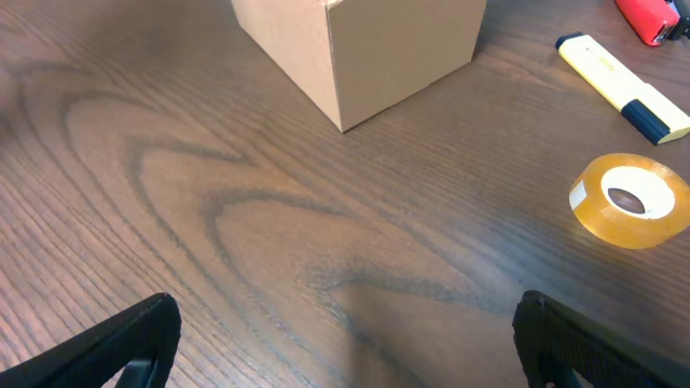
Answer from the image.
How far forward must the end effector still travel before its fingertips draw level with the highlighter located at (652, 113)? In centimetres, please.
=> 16.2 centimetres
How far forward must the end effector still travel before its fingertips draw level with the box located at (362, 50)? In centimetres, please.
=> 16.3 centimetres
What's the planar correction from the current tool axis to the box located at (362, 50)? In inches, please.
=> right by 0.5 inches, up by 2.4 inches
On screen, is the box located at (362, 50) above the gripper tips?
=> yes
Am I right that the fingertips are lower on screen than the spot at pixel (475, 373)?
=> no
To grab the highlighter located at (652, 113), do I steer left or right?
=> right
